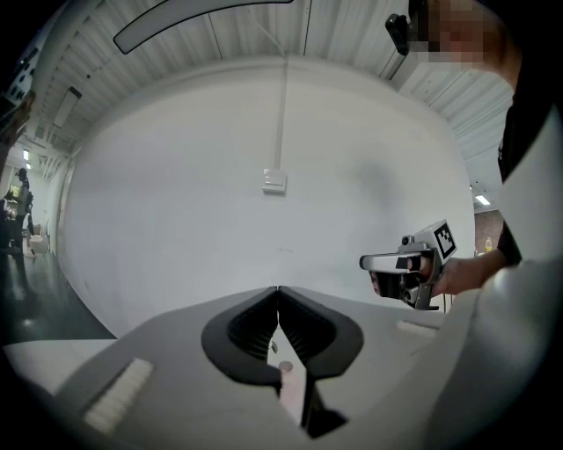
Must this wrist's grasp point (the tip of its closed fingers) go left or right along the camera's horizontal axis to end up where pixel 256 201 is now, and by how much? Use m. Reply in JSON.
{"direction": "left", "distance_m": 0.105}

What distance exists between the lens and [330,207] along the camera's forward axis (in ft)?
1.708

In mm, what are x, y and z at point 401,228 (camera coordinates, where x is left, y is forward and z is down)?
(-596, 523, 21)

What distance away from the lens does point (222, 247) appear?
0.500 meters

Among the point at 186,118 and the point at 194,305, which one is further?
the point at 186,118

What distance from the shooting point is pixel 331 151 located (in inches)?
21.33

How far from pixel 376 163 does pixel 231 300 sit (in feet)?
3.009

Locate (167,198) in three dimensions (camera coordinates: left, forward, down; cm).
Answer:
(53.7, 51.2, -12.2)

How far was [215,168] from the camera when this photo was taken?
1.727 ft

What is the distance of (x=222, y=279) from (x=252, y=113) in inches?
31.20

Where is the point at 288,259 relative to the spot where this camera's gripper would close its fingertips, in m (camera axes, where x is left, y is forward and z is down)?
(-0.020, 0.392, 0.086)

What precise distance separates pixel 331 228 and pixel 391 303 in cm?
51.6

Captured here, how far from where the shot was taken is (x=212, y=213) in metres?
0.511

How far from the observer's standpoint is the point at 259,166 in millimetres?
529

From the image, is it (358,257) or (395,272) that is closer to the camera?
(395,272)

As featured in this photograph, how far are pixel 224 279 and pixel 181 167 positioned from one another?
1.831ft

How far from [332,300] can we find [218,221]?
0.565 m

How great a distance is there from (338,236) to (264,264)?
31.6 cm

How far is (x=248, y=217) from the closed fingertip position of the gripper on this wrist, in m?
0.431

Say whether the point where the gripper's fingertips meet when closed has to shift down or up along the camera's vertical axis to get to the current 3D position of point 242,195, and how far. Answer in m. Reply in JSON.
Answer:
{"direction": "up", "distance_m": 0.168}

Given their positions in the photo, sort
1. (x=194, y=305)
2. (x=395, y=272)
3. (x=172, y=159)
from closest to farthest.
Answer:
(x=395, y=272)
(x=194, y=305)
(x=172, y=159)

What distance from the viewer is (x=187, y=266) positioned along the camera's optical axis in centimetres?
48.9

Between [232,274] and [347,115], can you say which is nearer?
[232,274]

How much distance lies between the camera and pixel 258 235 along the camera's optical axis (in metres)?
0.507

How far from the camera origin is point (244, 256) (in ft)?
1.639

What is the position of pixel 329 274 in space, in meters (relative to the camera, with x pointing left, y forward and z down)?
(-0.196, 0.499, 0.206)

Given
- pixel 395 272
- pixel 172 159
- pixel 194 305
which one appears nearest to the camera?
pixel 395 272
